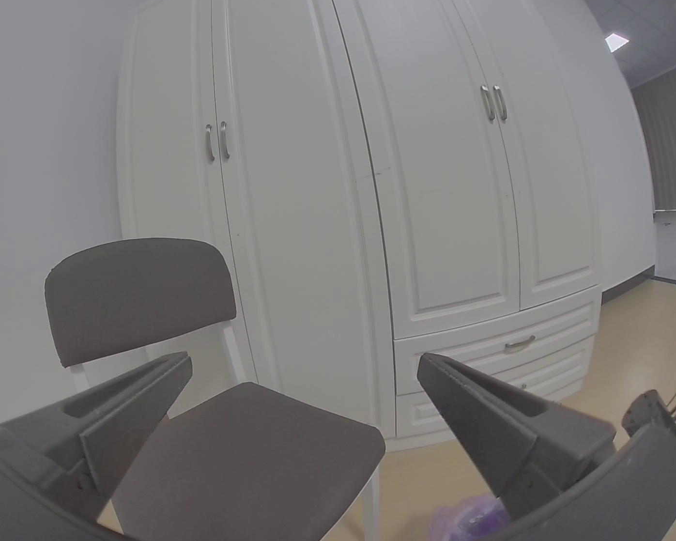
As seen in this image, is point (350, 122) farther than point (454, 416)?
Yes

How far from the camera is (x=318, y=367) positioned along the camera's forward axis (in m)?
0.703

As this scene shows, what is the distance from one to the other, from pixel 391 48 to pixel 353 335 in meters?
0.812

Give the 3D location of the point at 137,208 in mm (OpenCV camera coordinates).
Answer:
(-619, -178, 612)

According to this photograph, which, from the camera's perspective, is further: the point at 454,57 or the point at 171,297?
the point at 454,57

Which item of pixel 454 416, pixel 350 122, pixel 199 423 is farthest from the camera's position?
pixel 350 122

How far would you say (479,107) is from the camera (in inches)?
22.62

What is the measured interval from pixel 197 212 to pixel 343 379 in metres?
0.633

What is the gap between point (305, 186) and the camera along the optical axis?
0.610 metres

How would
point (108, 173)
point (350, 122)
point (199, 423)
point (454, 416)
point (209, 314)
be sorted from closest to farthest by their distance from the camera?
point (454, 416)
point (199, 423)
point (209, 314)
point (350, 122)
point (108, 173)

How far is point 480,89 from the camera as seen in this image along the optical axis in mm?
563

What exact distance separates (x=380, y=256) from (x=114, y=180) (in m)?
1.017

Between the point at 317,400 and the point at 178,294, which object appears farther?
the point at 317,400

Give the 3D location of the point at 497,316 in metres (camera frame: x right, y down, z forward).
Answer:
(0.467, 0.143, 0.684)

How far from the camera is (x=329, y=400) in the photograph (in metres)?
0.725

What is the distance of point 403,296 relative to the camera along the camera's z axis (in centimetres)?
66.7

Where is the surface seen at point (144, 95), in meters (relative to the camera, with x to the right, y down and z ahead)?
(-0.621, -0.558, 0.540)

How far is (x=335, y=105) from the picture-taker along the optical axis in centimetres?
57.1

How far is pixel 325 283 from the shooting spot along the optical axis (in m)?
0.658

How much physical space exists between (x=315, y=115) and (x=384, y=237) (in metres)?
0.367

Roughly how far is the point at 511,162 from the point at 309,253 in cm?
62.6

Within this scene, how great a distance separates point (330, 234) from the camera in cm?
63.4

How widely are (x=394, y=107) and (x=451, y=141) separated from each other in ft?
0.577
